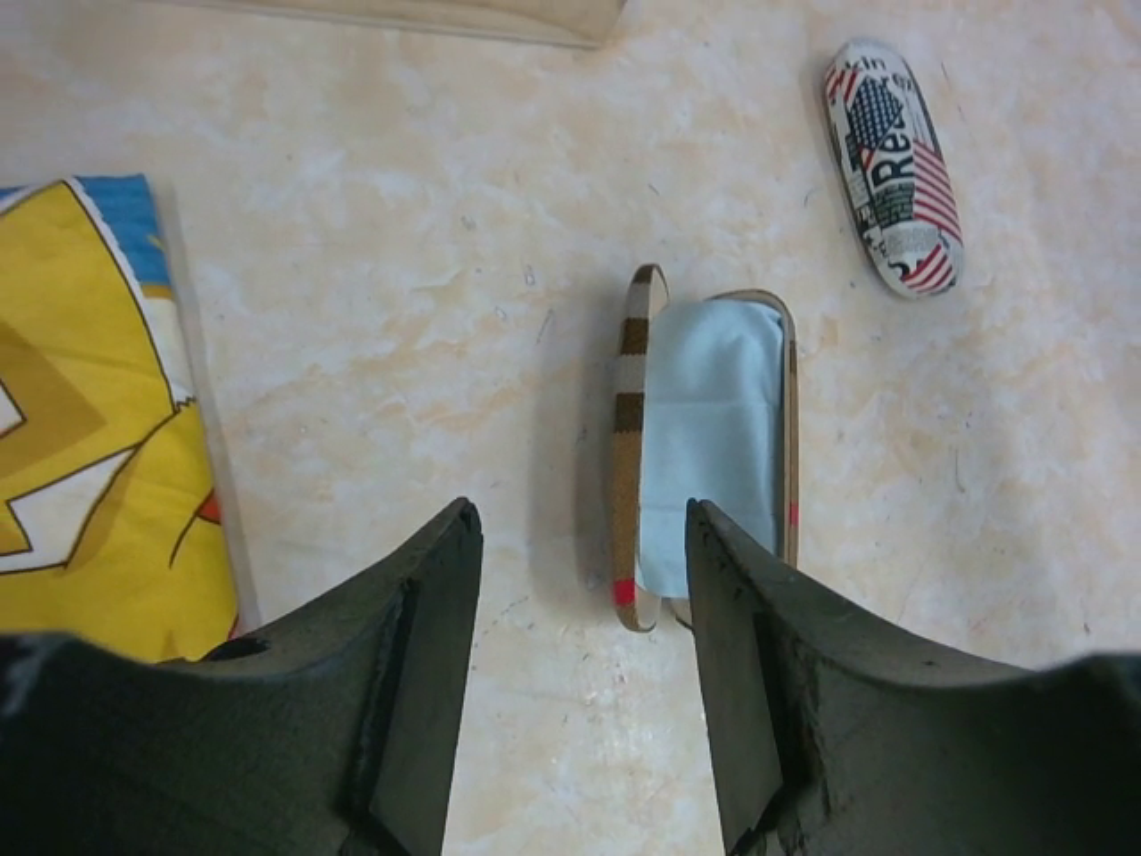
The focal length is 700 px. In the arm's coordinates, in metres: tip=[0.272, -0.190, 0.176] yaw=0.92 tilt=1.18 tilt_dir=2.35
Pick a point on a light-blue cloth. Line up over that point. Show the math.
Light-blue cloth: pixel (710, 436)
Going straight down, the gripper lands at: (461, 576)
Offset right in the picture ≈ 0.106 m
Offset up in the picture ≈ 0.064 m
Picture right, in the arm's axes = (cos(yaw), sin(yaw)) = (cos(0.92), sin(0.92)) = (0.606, 0.796)
Picture up, in the arm's axes = (-sin(yaw), cos(yaw)) = (-0.796, 0.606)
Move = offset right × picture right + offset up × picture up = 0.106 × (0.606, 0.796) + 0.064 × (-0.796, 0.606) = (0.013, 0.123) m
New position = tip + move = (0.272, -0.190) + (0.013, 0.123) = (0.285, -0.067) m
Length of the move = √(0.013² + 0.123²) = 0.124 m
Lined up to begin with (within 0.02 m)? 0.124 ≥ 0.02, so no
